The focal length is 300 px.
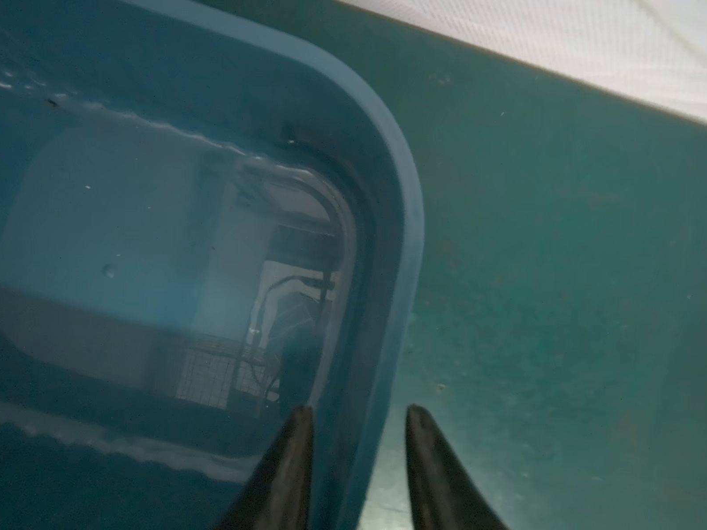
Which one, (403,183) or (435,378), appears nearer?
(403,183)

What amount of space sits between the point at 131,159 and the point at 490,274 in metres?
0.175

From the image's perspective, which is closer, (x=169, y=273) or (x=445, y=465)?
(x=445, y=465)

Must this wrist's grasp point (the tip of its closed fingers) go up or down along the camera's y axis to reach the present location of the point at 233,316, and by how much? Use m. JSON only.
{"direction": "up", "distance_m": 0.026}

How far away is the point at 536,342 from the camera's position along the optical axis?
0.145 metres

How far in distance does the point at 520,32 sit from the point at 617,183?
3.39 inches

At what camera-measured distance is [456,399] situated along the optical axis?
0.144 meters

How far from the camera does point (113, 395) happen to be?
0.142 metres

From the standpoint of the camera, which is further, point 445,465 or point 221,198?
point 221,198

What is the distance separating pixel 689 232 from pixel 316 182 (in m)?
0.192

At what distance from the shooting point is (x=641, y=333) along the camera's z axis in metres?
0.146

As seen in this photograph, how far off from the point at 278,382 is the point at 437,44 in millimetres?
172

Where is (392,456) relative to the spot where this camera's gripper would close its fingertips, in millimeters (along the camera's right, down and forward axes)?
(16, 36, 45)

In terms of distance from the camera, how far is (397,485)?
0.141 meters

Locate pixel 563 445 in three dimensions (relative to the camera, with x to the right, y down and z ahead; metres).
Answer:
(0.103, 0.083, 0.145)

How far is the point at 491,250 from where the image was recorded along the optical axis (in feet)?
0.478

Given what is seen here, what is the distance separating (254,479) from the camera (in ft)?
0.218

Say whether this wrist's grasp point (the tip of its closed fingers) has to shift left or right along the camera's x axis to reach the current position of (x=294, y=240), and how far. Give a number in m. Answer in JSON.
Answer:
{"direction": "left", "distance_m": 0.030}

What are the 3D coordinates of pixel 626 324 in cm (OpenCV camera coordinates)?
(13.7, 2.8, 14.6)

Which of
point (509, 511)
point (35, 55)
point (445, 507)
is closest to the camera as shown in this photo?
point (445, 507)

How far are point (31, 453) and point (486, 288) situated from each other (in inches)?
8.66

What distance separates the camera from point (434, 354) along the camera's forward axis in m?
0.144

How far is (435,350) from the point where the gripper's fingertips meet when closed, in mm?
61

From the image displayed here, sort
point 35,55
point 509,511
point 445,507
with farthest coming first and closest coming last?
point 509,511, point 35,55, point 445,507

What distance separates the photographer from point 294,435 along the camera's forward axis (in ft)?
0.260

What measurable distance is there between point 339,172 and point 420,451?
0.104 meters

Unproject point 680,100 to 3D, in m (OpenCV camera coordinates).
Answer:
(0.164, -0.077, 0.142)
